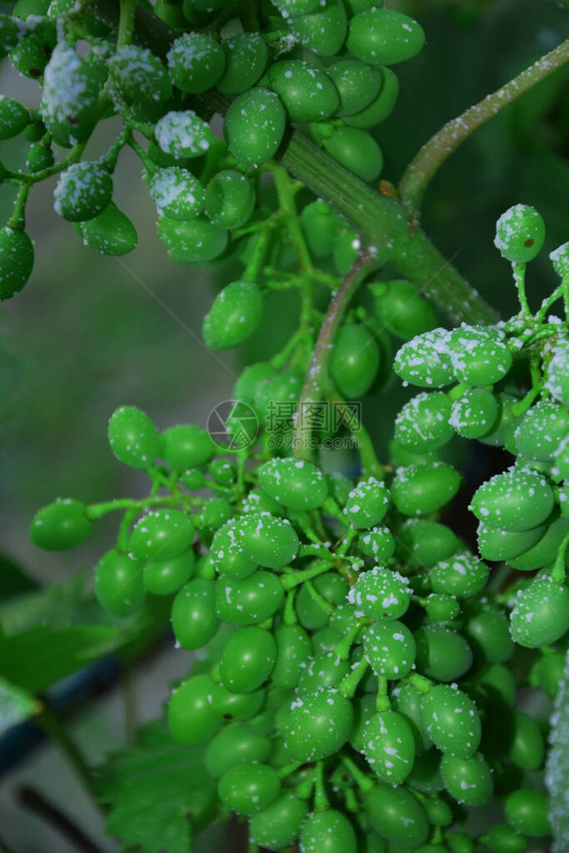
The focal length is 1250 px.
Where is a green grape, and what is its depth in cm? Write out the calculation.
Position in the image: (513, 500)
Endpoints: (470, 506), (553, 495)
Span in the image = sqrt((553 - 470)**2 + (506 - 495)**2) = 84 px
Actual span ~ 1.3 cm
Distance = focal length * actual span / span in the image = 1250 * 1.3 / 84 = 19.3 cm
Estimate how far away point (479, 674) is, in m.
0.233
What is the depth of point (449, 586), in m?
0.218
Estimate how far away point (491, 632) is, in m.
0.229
